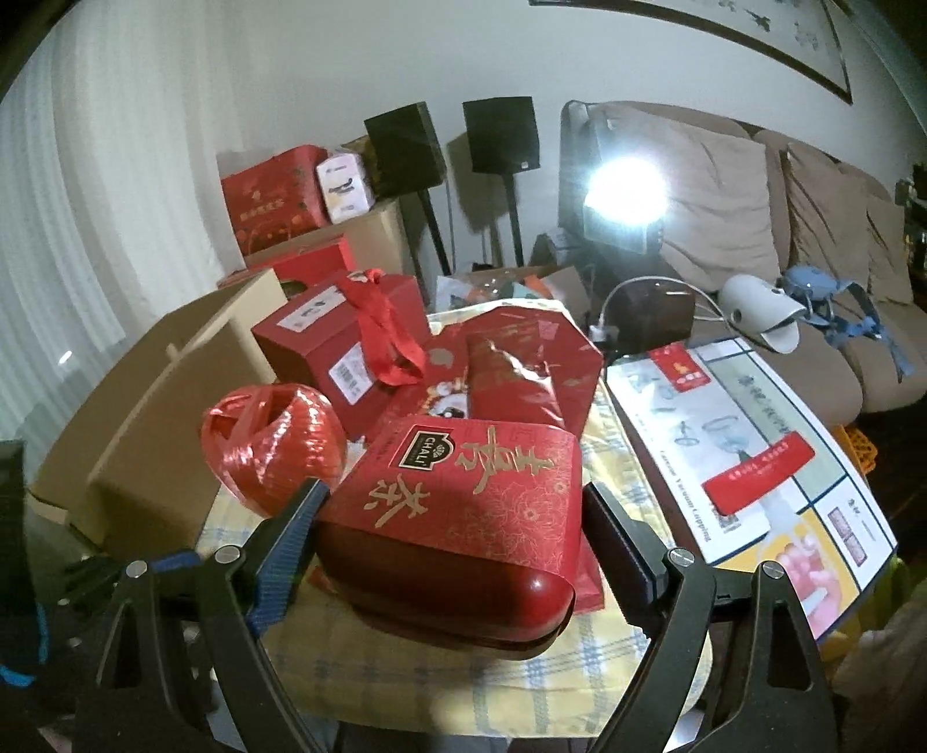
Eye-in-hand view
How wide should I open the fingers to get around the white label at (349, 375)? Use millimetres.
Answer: Looks like 28 millimetres.
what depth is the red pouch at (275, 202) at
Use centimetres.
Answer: About 65.3 centimetres from the camera.
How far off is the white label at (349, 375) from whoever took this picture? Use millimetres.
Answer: Estimated at 266 millimetres.
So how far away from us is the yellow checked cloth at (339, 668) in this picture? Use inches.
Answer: Approximately 5.7 inches.
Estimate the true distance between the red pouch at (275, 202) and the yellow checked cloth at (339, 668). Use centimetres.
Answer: Straight line: 83.3 centimetres.
